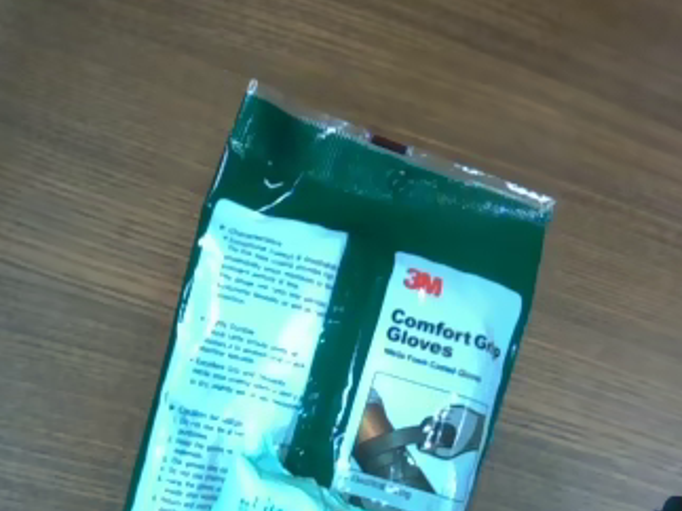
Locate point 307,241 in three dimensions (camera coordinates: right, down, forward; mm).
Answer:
(-13, -5, 256)

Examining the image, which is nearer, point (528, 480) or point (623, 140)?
point (528, 480)

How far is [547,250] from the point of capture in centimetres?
29.5

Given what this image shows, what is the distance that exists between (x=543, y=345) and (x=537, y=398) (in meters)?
0.02

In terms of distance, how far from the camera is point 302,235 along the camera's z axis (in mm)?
256

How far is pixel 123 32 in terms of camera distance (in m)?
0.26

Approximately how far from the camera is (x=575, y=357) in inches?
11.49

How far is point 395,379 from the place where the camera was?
25.7cm

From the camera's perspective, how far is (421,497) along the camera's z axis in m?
0.25

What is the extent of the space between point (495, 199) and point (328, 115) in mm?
76

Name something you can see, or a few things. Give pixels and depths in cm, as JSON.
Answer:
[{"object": "green glove pack", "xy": [345, 469], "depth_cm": 25.0}]

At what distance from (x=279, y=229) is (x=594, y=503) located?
0.17m

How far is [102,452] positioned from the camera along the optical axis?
0.24 m

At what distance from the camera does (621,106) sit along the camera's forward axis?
0.31 metres

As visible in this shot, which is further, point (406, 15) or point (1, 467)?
point (406, 15)

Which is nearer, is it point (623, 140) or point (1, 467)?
point (1, 467)

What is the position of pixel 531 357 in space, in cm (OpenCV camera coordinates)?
(7.8, 4.3, 28.7)

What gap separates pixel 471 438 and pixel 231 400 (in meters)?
0.09
